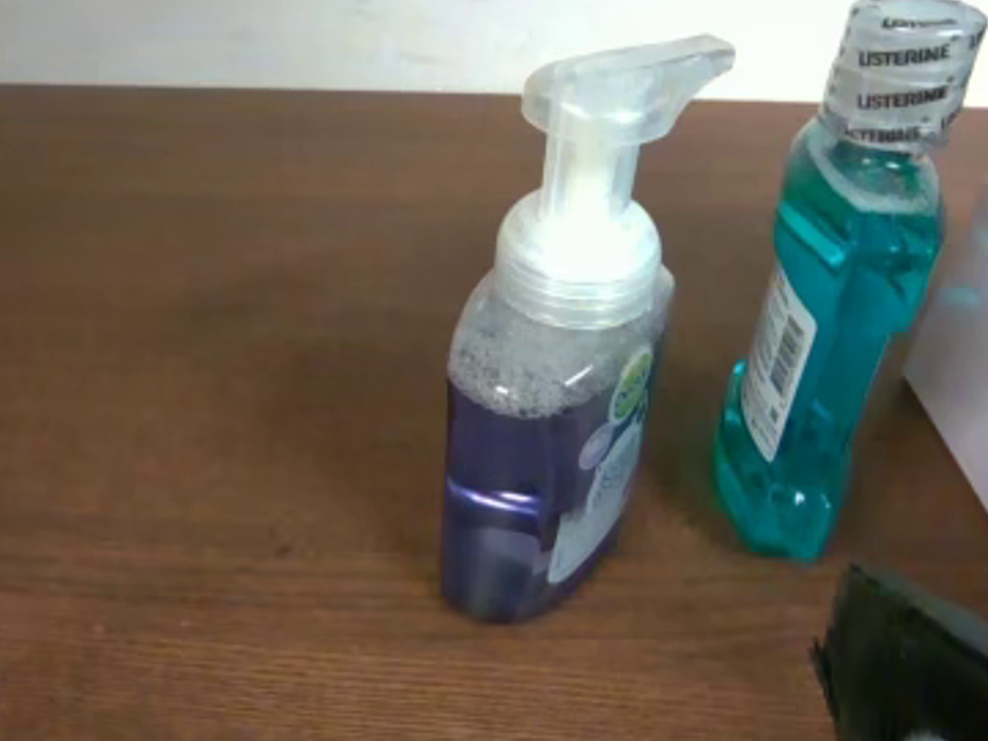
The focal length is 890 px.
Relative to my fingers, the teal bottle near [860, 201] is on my right.
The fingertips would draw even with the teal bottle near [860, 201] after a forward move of 15 cm.
